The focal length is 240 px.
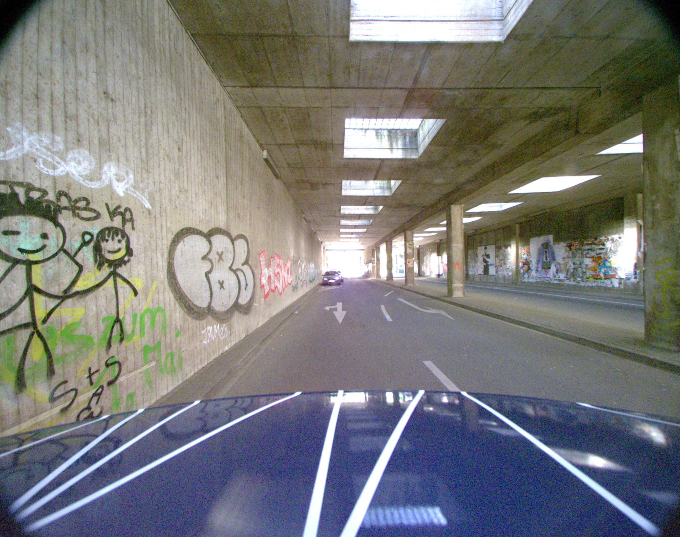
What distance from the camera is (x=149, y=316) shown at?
2681 millimetres

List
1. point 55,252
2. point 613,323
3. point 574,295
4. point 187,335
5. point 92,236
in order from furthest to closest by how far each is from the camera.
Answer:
point 574,295, point 613,323, point 187,335, point 92,236, point 55,252

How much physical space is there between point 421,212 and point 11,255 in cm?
1462

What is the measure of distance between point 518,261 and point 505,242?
2.20 metres

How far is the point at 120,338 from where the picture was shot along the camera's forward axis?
2.32 metres

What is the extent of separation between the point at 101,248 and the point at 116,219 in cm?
34

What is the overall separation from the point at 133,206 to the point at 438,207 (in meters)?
11.8

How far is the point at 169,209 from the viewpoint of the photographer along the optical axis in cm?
305

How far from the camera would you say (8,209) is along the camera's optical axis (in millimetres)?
1551

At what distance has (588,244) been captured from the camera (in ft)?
41.9

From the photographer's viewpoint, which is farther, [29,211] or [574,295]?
[574,295]

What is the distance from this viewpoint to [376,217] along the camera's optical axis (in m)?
15.4

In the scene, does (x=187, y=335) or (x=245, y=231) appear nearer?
(x=187, y=335)

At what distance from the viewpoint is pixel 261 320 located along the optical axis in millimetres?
6464

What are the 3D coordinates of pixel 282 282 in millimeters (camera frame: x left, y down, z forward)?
(2221, 425, 8994)

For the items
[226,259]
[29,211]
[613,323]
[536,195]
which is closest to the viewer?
[29,211]

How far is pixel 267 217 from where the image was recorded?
7.13m

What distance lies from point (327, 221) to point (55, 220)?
49.7 ft

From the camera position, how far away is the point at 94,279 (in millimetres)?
2088

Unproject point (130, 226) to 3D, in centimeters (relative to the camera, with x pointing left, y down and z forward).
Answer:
(218, -47, 246)

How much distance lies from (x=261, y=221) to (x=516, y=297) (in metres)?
12.4

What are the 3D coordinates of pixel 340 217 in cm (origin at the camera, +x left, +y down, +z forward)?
(8, -344, 1538)
